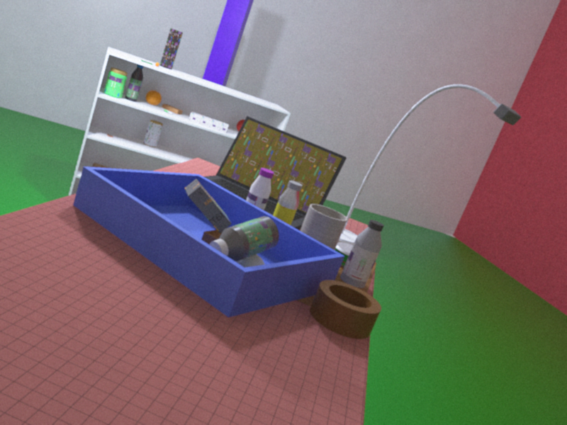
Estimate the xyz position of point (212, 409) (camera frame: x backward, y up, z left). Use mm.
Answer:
(-603, -212, 76)

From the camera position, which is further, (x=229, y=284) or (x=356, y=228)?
(x=356, y=228)

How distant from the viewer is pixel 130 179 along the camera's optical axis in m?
1.087

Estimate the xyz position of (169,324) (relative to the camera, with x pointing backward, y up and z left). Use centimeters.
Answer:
(-74.2, -14.7, 15.0)

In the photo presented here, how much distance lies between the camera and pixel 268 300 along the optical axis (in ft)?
2.925

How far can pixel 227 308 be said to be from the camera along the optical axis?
81.9 centimetres

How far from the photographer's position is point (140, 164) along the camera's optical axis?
2.883 meters

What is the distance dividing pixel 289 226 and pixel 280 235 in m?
0.027

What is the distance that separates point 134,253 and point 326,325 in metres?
0.332

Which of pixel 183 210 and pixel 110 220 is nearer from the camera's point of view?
pixel 110 220

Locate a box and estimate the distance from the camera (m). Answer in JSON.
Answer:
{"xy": [208, 206], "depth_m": 0.978}

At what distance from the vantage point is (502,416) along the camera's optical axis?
2.250 metres

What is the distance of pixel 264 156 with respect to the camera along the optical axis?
1565 mm

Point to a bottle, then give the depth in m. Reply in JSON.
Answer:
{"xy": [247, 239], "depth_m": 0.869}

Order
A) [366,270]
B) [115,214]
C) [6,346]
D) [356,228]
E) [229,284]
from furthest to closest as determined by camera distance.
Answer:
[356,228] → [366,270] → [115,214] → [229,284] → [6,346]

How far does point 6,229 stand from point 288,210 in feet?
1.890

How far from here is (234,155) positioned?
1586 millimetres

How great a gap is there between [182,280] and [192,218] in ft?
1.062

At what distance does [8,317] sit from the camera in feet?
2.069
